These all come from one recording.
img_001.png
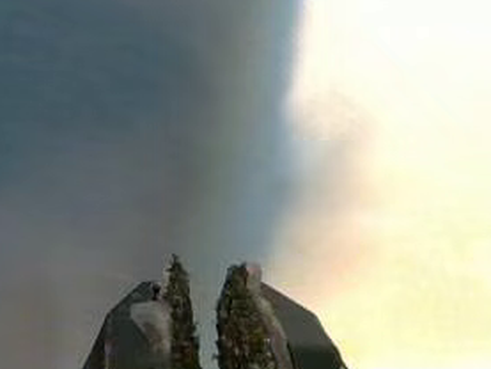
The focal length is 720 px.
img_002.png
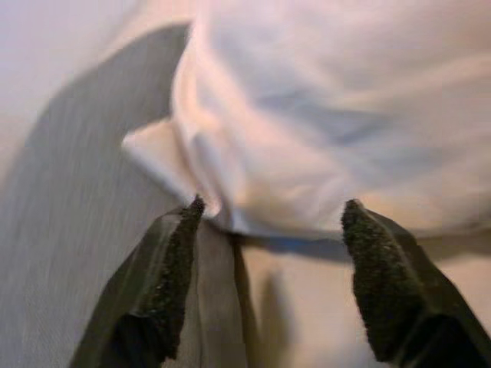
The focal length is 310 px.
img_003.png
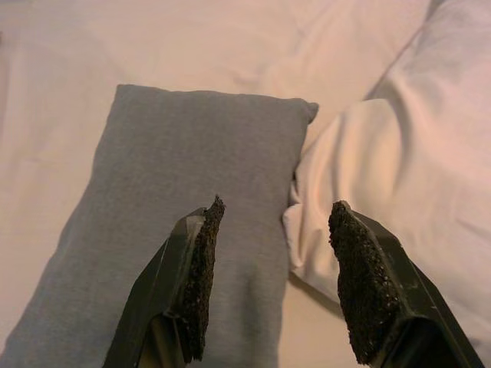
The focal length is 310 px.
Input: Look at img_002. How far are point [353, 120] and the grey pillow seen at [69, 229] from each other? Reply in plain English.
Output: The 3D distance between point [353, 120] and the grey pillow seen at [69, 229] comes to 14.1 cm.
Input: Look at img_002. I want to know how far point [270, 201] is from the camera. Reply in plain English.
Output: Point [270, 201] sits 14.7 cm from the camera.
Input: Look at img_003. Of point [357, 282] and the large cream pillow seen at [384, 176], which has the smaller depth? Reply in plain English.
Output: Between point [357, 282] and the large cream pillow seen at [384, 176], the lens is nearest to point [357, 282].
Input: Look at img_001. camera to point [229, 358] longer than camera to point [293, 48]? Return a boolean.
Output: False
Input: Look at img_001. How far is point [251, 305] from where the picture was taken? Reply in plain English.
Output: Point [251, 305] sits 9.4 cm from the camera.
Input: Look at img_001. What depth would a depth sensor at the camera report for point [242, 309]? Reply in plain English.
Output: The camera's distance to point [242, 309] comes out to 9.7 cm.
